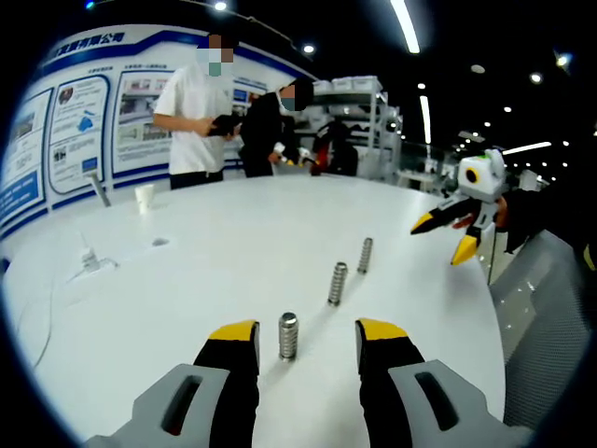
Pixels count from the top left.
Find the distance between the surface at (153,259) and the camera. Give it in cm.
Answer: 27.6cm.
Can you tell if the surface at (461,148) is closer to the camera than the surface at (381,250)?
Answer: No.
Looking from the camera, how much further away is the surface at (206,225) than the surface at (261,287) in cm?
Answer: 18.3cm.
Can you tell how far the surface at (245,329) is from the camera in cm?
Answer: 8.9cm.
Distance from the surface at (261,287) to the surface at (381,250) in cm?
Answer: 25.1cm.
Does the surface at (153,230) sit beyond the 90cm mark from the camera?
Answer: No.
